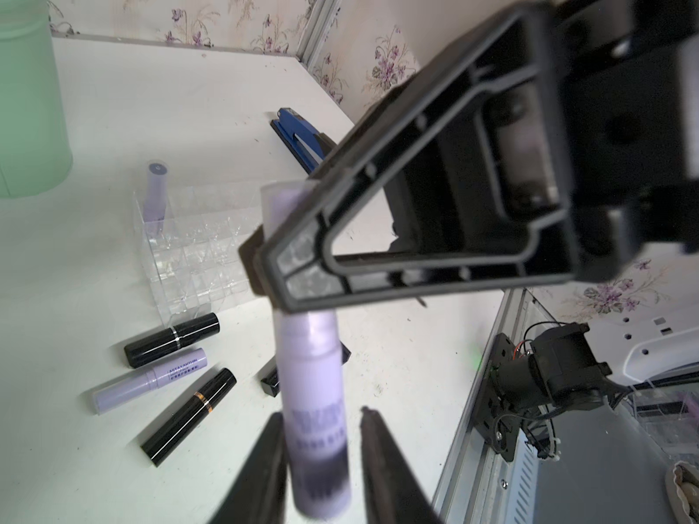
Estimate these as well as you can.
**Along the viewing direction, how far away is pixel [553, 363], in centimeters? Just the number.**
40.4

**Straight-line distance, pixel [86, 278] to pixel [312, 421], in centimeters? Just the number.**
28.6

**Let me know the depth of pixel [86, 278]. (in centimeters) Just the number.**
24.6

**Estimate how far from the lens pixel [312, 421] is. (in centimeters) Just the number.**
7.3

